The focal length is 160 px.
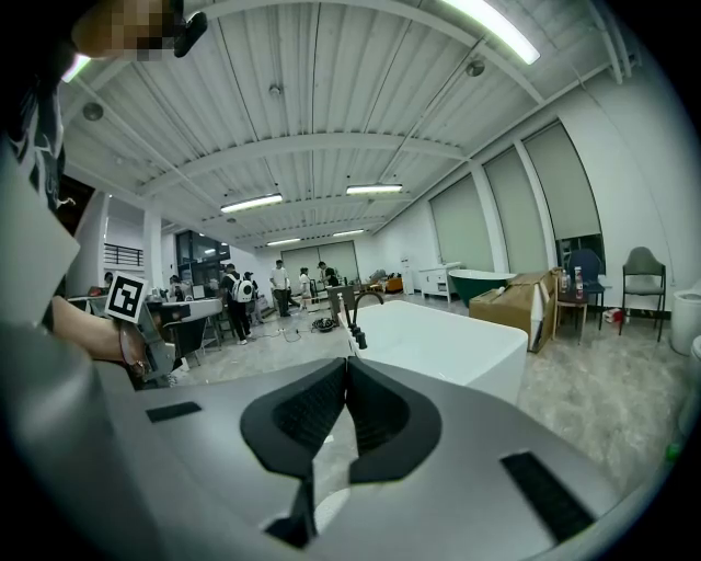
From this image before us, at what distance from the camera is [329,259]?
5.512 m

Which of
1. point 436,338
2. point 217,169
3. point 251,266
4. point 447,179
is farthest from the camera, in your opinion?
point 251,266

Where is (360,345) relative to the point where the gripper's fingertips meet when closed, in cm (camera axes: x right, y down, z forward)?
(6.6, 30.8, 74.9)

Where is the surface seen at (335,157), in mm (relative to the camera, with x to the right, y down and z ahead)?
(-236, -2011, 2375)

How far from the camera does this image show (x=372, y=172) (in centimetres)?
299.4

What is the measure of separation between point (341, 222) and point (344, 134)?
11.233 ft

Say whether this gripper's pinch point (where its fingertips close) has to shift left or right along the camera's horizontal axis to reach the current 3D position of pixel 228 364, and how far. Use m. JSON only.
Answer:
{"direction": "left", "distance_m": 1.799}

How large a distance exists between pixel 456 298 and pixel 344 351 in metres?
2.898

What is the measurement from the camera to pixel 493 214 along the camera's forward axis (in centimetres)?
229.5

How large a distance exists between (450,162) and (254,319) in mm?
6306

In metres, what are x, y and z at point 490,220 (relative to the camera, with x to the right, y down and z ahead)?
(2.545, -1.055, 2.390)

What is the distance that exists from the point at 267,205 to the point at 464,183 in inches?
173.07

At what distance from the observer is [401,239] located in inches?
213.50

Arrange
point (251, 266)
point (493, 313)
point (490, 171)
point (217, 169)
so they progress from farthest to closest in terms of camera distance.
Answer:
point (251, 266), point (490, 171), point (217, 169), point (493, 313)

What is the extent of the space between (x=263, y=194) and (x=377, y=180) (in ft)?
8.034

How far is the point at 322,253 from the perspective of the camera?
545.0 cm

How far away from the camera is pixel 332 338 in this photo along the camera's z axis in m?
2.628

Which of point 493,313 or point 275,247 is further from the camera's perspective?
point 275,247

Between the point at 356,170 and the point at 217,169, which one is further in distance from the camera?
the point at 356,170

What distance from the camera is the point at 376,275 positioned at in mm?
5809

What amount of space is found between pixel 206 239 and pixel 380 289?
21.598ft

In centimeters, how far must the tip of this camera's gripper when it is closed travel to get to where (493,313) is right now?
193.3

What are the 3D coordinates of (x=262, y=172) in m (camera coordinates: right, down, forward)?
(-1.473, -1.788, 2.316)

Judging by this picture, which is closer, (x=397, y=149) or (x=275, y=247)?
(x=397, y=149)

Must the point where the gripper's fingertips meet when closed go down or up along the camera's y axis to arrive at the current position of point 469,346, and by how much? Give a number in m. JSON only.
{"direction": "down", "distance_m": 0.254}

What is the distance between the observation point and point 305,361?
6.421 feet

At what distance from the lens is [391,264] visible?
19.127 feet
